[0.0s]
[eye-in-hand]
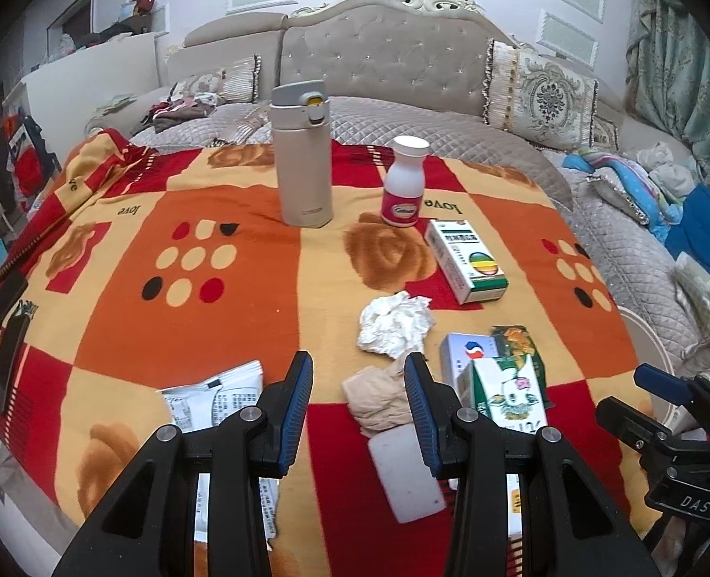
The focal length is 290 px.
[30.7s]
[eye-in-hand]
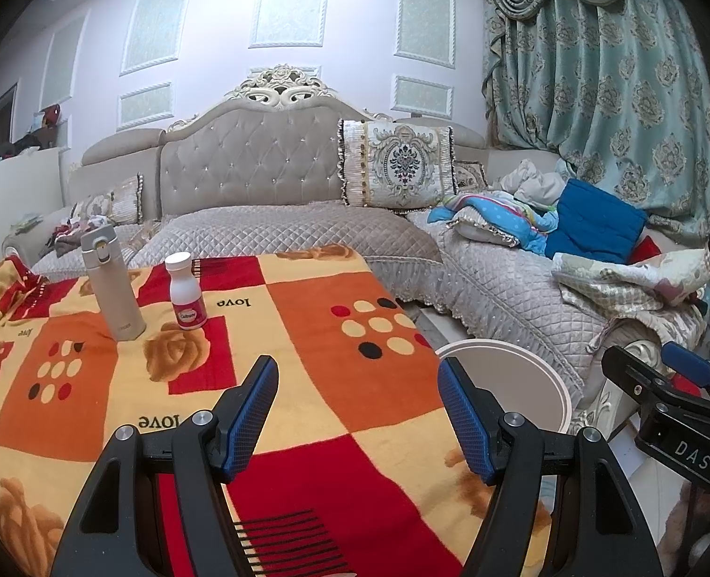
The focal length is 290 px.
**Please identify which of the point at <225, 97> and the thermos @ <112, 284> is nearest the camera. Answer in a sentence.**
Of the point at <225, 97> and the thermos @ <112, 284>, the lower depth value goes to the thermos @ <112, 284>.

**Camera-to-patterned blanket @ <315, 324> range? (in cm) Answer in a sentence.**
The estimated depth of the patterned blanket @ <315, 324> from the camera is 40.8 centimetres.

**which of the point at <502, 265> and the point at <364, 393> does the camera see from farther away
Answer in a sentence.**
Of the two, the point at <502, 265> and the point at <364, 393>, the farther is the point at <502, 265>.

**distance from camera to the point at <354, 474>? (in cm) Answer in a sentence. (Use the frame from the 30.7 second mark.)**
The camera sees the point at <354, 474> at a depth of 21.2 centimetres.

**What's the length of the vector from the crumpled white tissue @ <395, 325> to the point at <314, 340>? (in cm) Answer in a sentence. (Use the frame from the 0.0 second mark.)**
The real-world distance between the crumpled white tissue @ <395, 325> and the point at <314, 340> is approximately 7.0 centimetres.

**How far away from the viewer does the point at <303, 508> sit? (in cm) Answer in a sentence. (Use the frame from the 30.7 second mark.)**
The point at <303, 508> appears at a camera distance of 17.9 centimetres.

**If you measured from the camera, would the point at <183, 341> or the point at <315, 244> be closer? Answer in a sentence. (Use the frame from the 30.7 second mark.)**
Between the point at <183, 341> and the point at <315, 244>, the lens is nearest to the point at <183, 341>.

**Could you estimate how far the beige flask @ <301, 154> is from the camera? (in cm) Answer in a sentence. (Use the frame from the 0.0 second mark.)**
The beige flask @ <301, 154> appears at a camera distance of 26.9 centimetres.

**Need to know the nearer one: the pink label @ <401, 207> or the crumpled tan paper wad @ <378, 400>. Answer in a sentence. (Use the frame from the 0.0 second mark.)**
Looking at the pink label @ <401, 207> and the crumpled tan paper wad @ <378, 400>, the camera sits closer to the crumpled tan paper wad.

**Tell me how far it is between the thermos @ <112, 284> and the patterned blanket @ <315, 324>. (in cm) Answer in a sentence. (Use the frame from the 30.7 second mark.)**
The distance of the thermos @ <112, 284> from the patterned blanket @ <315, 324> is about 30.5 centimetres.

